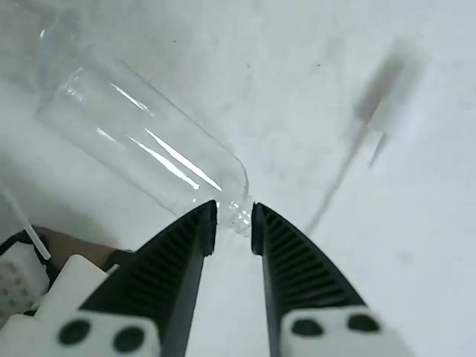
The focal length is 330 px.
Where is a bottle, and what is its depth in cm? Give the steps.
Location: (97, 103)
Opposite edges: (39, 51), (247, 234)
Apparent size = sqrt((247 - 39)^2 + (234 - 51)^2) = 277 px
Real size ≈ 15.1 cm
Depth = focal length * real size / apparent size = 330 * 15.1 / 277 = 18.0 cm
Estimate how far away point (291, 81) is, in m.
0.182
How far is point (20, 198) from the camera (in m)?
0.196
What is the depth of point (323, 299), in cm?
8.7
